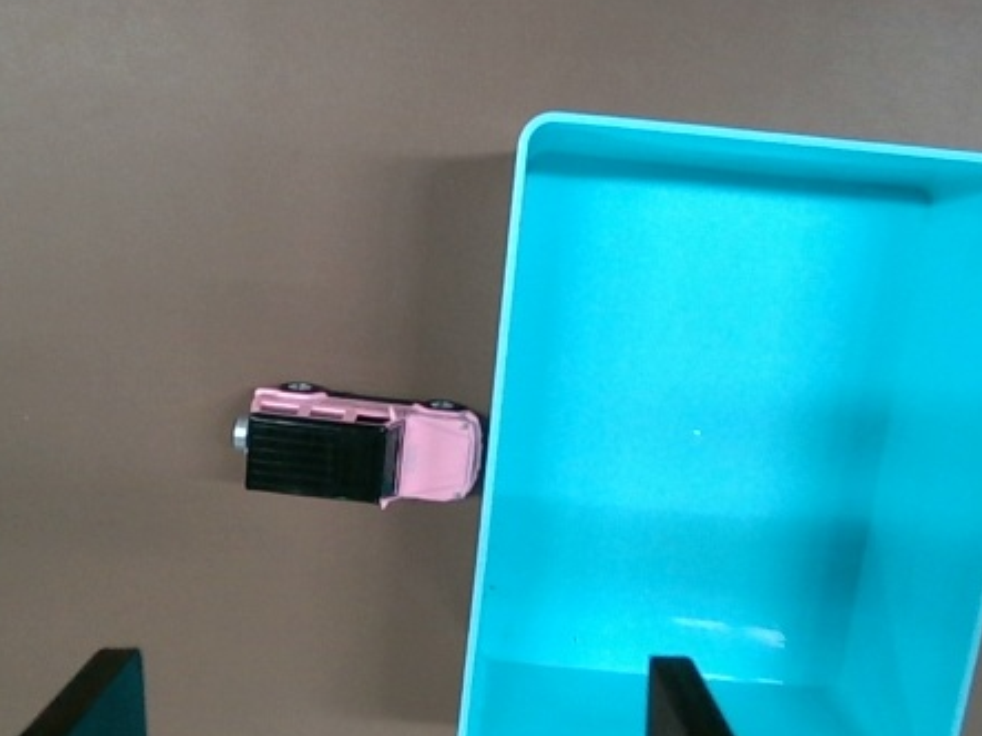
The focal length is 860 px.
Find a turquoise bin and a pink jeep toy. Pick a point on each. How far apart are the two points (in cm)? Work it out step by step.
Turquoise bin: at (772, 338), depth ~ 48.0 cm
Pink jeep toy: at (313, 442), depth ~ 45.3 cm
Offset in the image plane ~ 25.8 cm
Depth offset = 48.0 - 45.3 = 2.7 cm
Distance = sqrt(offset in the image plane**2 + depth offset**2) = sqrt(25.8**2 + 2.7**2) = 25.9 cm
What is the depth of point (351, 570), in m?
0.509
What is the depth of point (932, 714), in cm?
43.0
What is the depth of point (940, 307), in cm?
45.1
